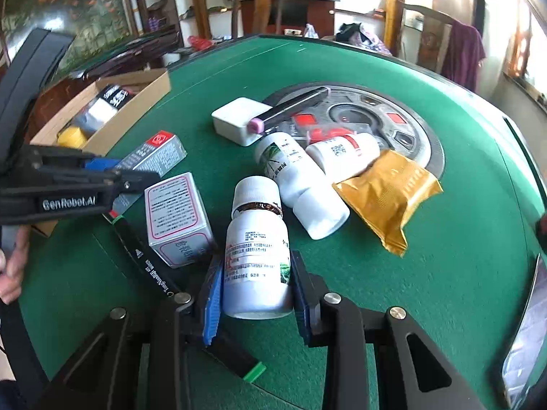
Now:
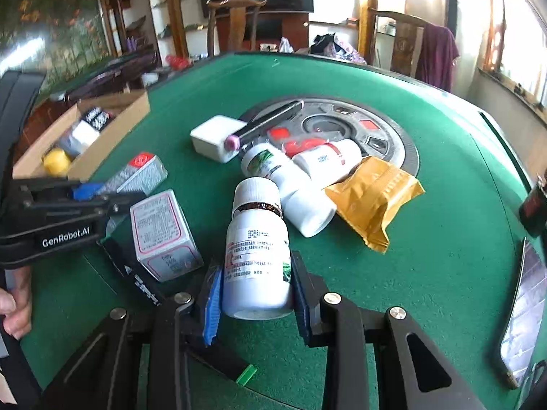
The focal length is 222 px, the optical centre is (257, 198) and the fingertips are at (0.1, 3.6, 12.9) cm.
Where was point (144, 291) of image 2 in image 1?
[154, 278]
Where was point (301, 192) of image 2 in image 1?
[311, 190]
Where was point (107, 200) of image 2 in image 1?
[119, 175]
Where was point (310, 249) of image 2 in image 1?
[332, 246]
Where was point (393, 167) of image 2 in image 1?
[412, 163]
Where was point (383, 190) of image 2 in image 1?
[403, 189]
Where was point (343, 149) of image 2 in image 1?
[361, 143]
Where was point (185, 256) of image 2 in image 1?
[200, 243]
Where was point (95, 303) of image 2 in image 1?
[103, 285]
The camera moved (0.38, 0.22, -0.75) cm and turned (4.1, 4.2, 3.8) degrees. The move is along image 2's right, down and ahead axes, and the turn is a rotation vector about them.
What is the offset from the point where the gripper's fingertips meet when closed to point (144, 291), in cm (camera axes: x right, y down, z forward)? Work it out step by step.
Same point in image 1: (154, 278)
Lens distortion: too large to triangulate
Estimated depth ≈ 11.6 cm
Right of the camera ≈ -7.0 cm
Down from the camera ≈ 5.8 cm
Offset = (right, down, depth) - fingertips = (-7.0, 5.8, 11.6) - (0.1, 3.6, 12.9) = (-7.1, 2.2, -1.3) cm
Is that point where the fingertips would close? no
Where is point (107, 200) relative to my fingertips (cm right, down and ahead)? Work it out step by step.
Same point in image 1: (119, 175)
Lens distortion: too large to triangulate
Estimated depth ≈ 13.1 cm
Right of the camera ≈ -10.6 cm
Down from the camera ≈ 0.2 cm
Offset = (right, down, depth) - fingertips = (-10.6, 0.2, 13.1) - (0.1, 3.6, 12.9) = (-10.7, -3.4, 0.2) cm
Is that point where the fingertips would close? no
